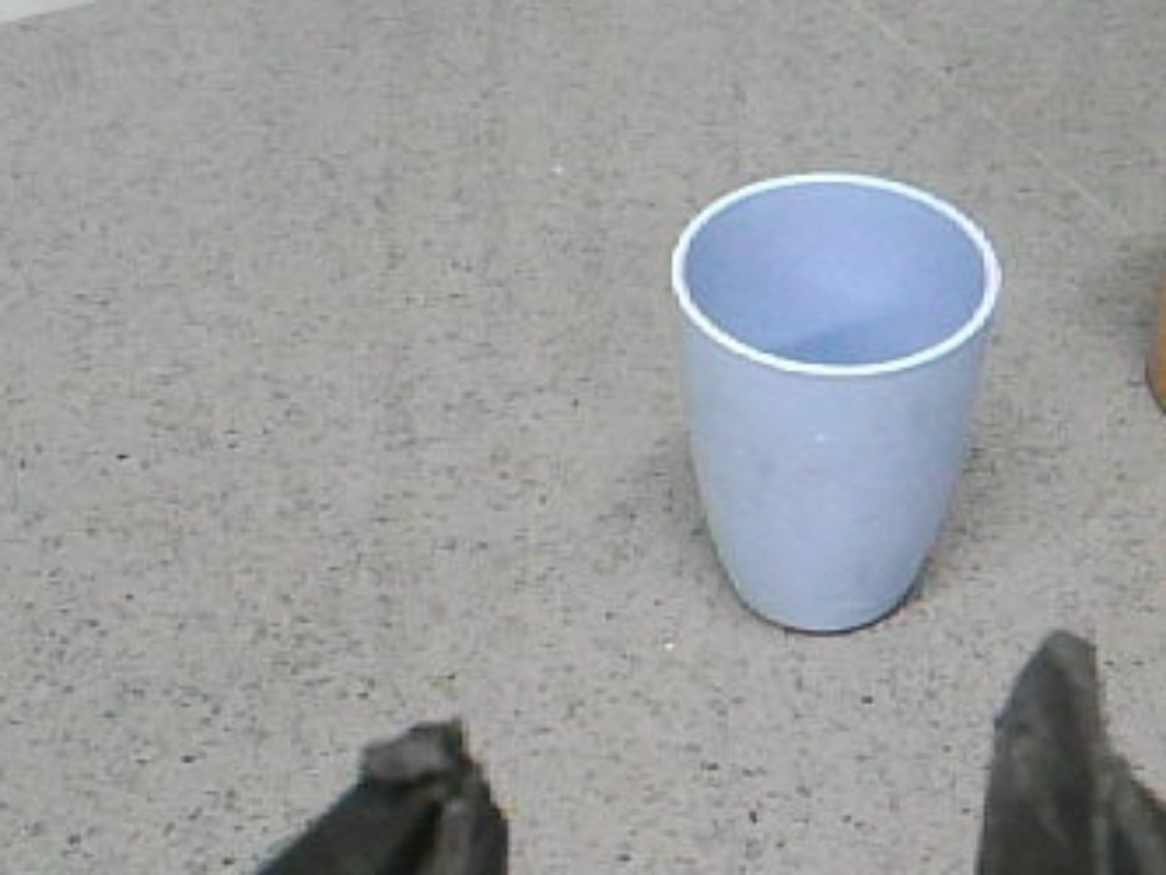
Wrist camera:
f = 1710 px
Prompt: If you measured the blue cup at column 831, row 292 with a tape, what would you get along its longest side?
Response: Roughly 11.9 cm.

Prompt: How wide must the gripper open to fit around the blue cup at column 831, row 292?
Response: I'd put it at 6.9 cm.

Prompt: Tell me how far into the scene the blue cup at column 831, row 292 sits, measured from the camera.
Response: Somewhere near 45.4 cm.

